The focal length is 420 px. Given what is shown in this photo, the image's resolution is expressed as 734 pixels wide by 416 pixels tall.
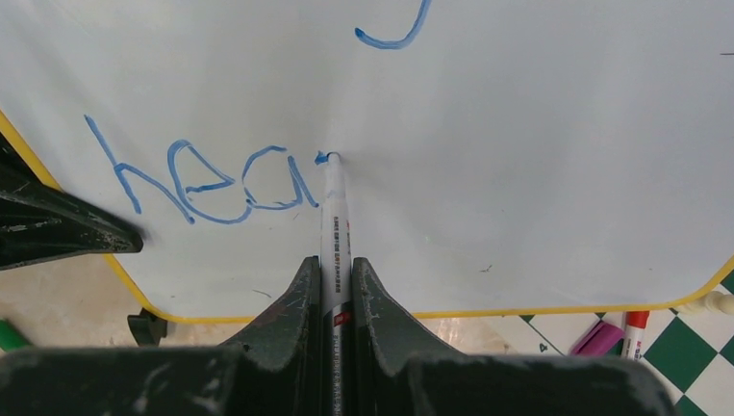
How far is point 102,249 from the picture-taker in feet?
0.670

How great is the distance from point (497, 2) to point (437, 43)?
22mm

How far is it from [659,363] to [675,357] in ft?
0.040

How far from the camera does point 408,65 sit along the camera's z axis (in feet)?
0.482

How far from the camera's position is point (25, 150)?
0.172m

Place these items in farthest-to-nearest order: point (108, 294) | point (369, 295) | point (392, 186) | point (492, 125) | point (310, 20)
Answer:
point (108, 294) → point (392, 186) → point (492, 125) → point (310, 20) → point (369, 295)

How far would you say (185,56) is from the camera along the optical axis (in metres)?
0.142

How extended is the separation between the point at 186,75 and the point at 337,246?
8.4 cm

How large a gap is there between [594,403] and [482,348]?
28.1cm

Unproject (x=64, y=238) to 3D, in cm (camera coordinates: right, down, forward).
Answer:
(-14.9, 1.5, 19.8)

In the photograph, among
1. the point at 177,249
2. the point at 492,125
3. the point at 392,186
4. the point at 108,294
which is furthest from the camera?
the point at 108,294

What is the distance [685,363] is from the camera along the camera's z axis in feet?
0.965

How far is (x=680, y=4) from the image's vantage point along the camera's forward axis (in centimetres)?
13.4

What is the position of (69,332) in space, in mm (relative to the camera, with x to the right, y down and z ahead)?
(-214, 90, 288)

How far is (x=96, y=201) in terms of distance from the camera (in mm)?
193

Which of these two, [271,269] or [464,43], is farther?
[271,269]

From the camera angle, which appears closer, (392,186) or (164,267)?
(392,186)

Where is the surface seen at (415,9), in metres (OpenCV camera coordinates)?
(0.015, -0.063, 0.132)

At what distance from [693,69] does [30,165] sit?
0.269 m

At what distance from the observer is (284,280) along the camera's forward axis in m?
0.238

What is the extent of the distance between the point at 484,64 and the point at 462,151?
37mm

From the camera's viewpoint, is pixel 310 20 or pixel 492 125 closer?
pixel 310 20

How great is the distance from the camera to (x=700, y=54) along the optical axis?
0.146 metres
